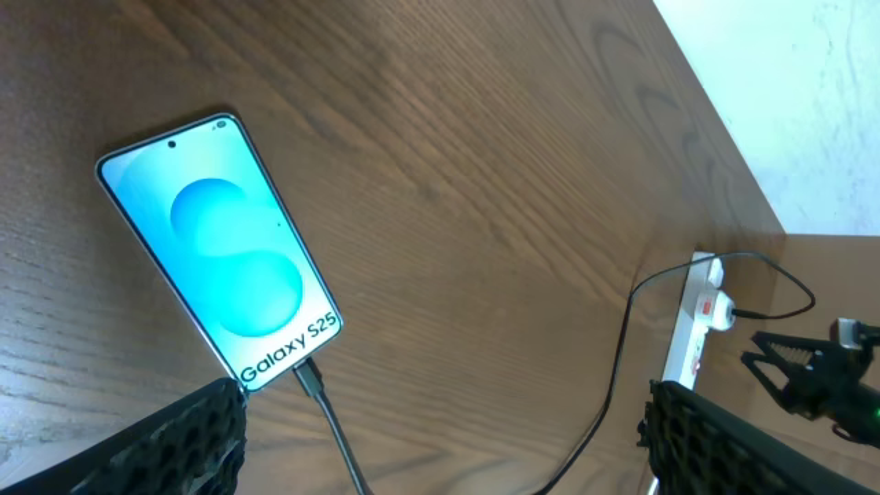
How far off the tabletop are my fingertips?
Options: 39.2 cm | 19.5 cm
19.5 cm

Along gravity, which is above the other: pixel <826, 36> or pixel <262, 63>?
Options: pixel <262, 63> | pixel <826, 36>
pixel <826, 36>

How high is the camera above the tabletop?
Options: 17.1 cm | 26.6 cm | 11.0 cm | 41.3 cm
26.6 cm

